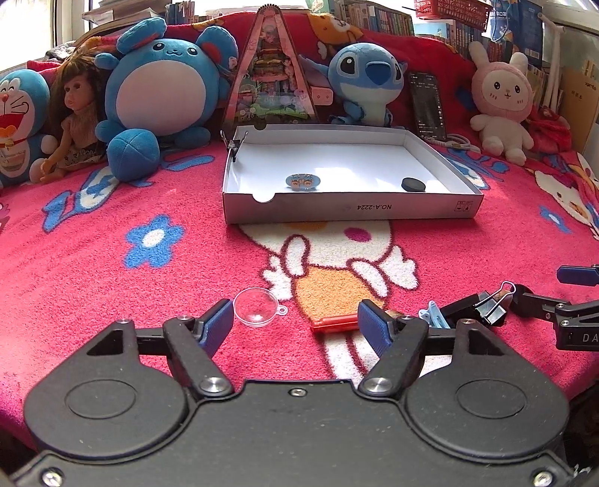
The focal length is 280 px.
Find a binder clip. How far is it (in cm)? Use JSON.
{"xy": [234, 144], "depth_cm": 34.8}
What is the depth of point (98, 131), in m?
0.340
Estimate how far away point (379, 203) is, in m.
0.272
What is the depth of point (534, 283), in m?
0.219
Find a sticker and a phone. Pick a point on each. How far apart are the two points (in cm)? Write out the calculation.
Sticker: at (303, 180), depth ≈ 32.0 cm
Phone: at (426, 105), depth ≈ 53.1 cm
Gap across the image ≈ 36.5 cm
Depth gap = 53.1 − 32.0 = 21.1 cm
Distance = √(gap across the image² + depth gap²) = √(36.5² + 21.1²) = 42.2 cm
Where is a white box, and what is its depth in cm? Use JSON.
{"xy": [347, 209], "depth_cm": 27.2}
